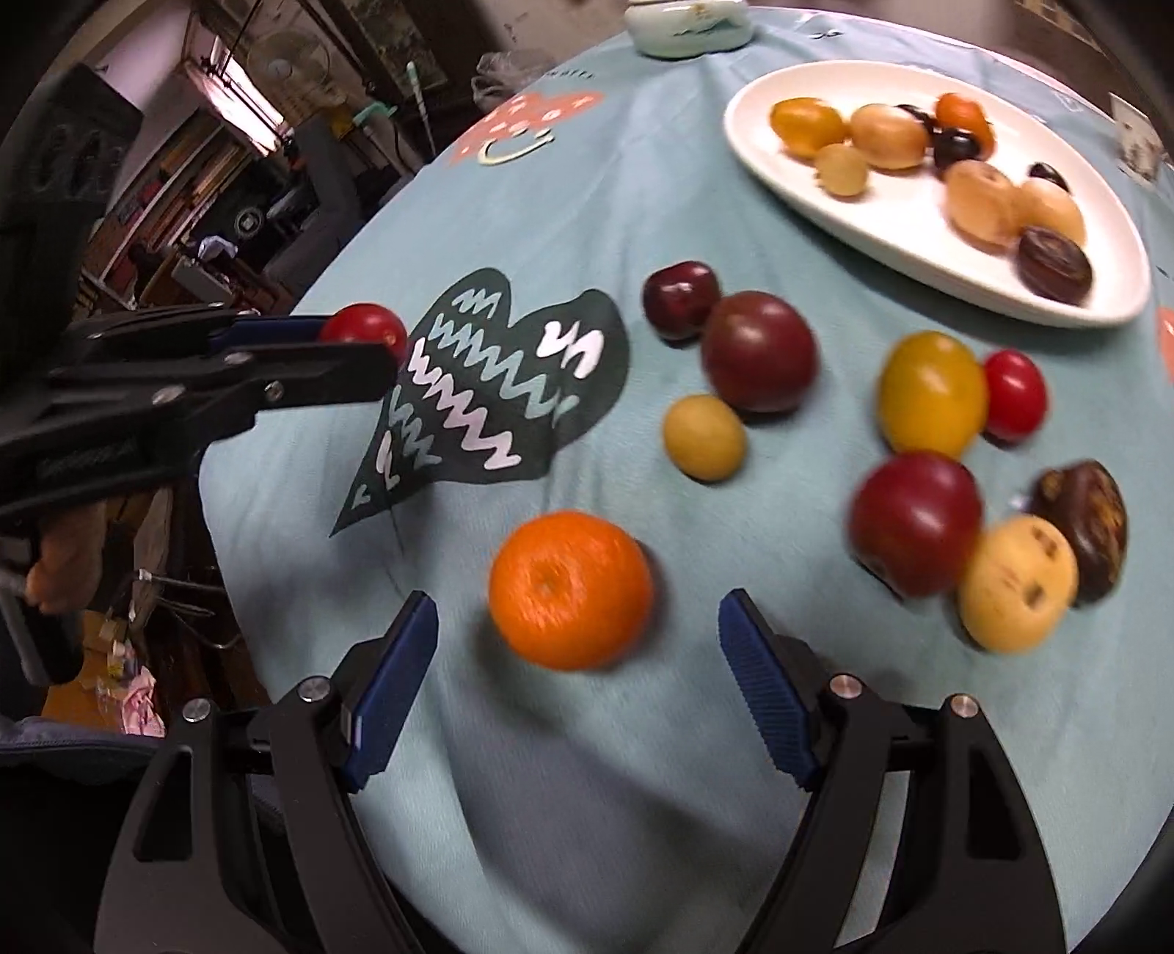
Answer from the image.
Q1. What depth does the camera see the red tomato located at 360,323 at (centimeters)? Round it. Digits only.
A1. 12

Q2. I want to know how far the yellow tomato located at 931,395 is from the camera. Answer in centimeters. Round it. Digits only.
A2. 9

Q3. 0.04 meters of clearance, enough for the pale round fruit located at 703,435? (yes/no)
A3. Yes

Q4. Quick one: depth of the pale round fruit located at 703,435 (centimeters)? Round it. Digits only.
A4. 13

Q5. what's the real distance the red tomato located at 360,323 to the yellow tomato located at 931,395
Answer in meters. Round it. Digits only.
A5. 0.17

